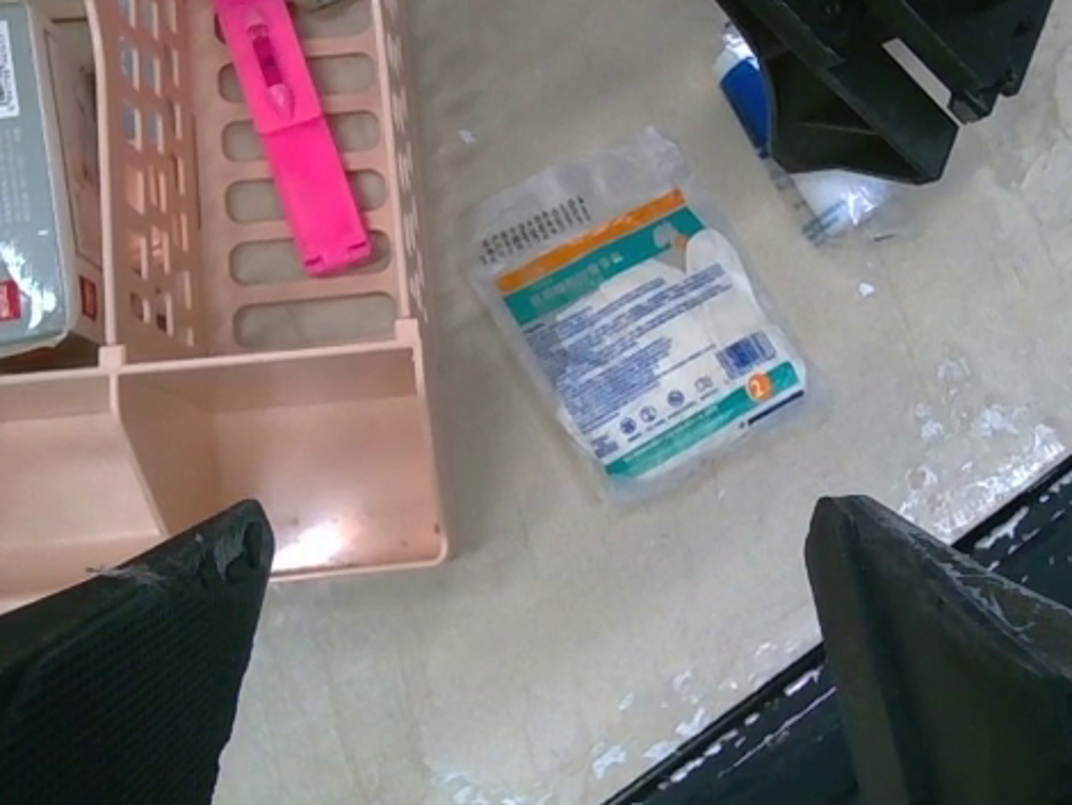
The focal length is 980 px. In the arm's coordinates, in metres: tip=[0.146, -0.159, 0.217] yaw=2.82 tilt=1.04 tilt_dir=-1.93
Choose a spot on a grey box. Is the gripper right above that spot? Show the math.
Grey box: pixel (7, 83)
Spot straight below the gripper: (545, 545)
Offset right in the image: about -0.170 m
Offset up in the image: about 0.138 m
Image right, in the arm's axes = (cos(yaw), sin(yaw)) = (cos(2.82), sin(2.82)) = (-0.949, 0.316)
Image up, in the arm's axes = (-sin(yaw), cos(yaw)) = (-0.316, -0.949)
Move = offset right * image right + offset up * image up = -0.170 * (-0.949, 0.316) + 0.138 * (-0.316, -0.949) = (0.118, -0.185) m
Goal = tip + move = (0.146, -0.159) + (0.118, -0.185) = (0.264, -0.344) m
Length of the move = sqrt(0.118^2 + (-0.185)^2) = 0.219 m
Lined up (within 0.02 m)? 0.219 >= 0.02, so no
